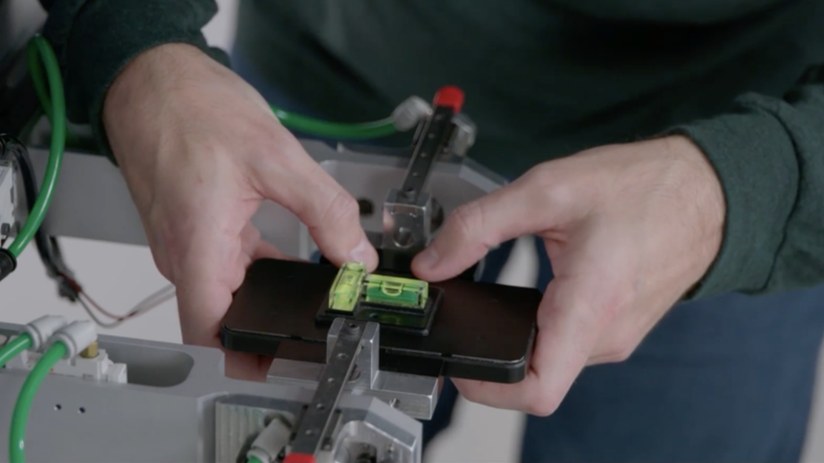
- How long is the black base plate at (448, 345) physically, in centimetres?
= 14.3
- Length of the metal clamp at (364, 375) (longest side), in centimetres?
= 7.2
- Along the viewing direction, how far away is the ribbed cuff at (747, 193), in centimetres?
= 78.2
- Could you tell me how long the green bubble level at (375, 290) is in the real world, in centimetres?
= 4.6
